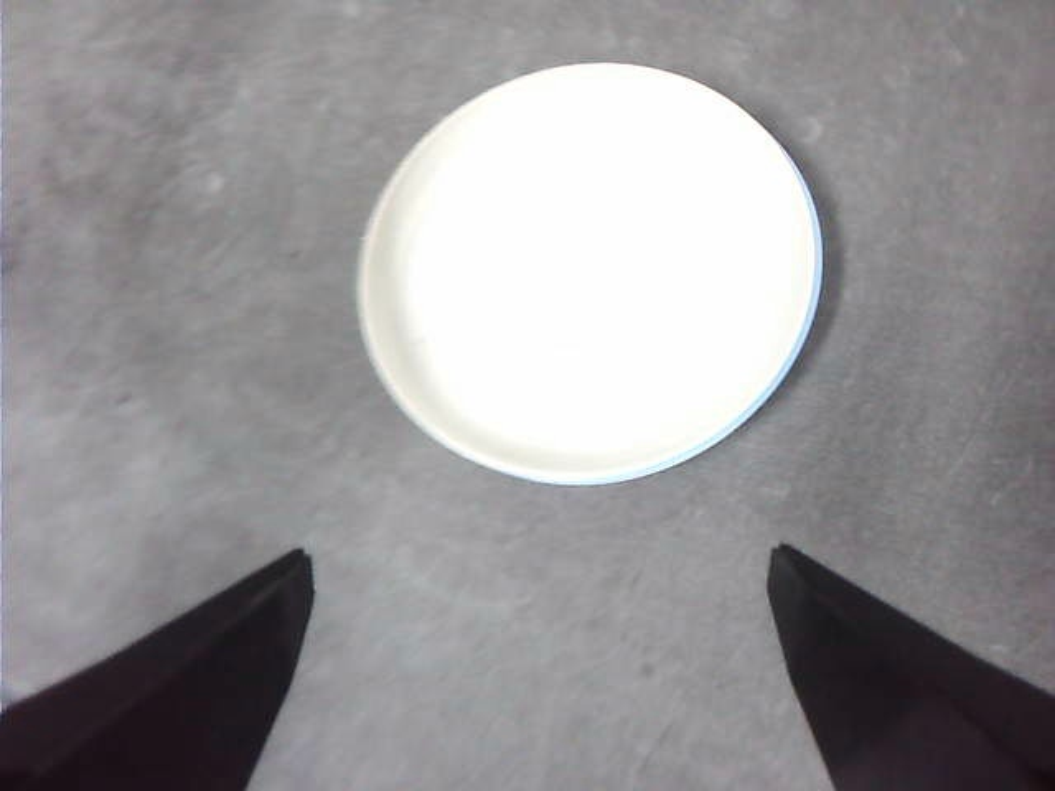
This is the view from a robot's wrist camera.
**Question:** Tell me the width of the white plate at 592,269 in the real world.
**Answer:** 0.207 m

**Question:** Measure the width of the blue plate at 808,289 from the image.
**Answer:** 0.219 m

**Question:** camera to the blue plate at 808,289 distance pls
**Answer:** 0.315 m

**Question:** The white plate at 592,269 from the blue plate at 808,289, distance?
**Answer:** 0.100 m

